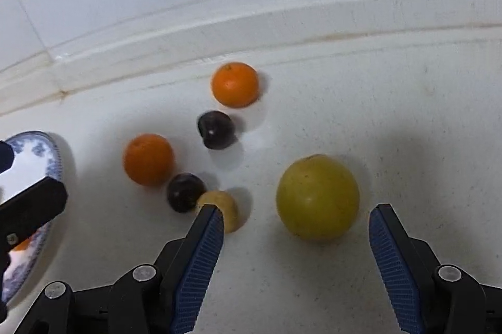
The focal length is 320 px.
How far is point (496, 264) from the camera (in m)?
0.16
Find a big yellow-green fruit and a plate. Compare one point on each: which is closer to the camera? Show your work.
Big yellow-green fruit: at (316, 190), depth ≈ 16.3 cm
Plate: at (37, 159), depth ≈ 25.2 cm
Compare the depths: 16.3 < 25.2
Closer to the camera: big yellow-green fruit
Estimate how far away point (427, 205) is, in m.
0.19
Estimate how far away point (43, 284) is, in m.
0.17
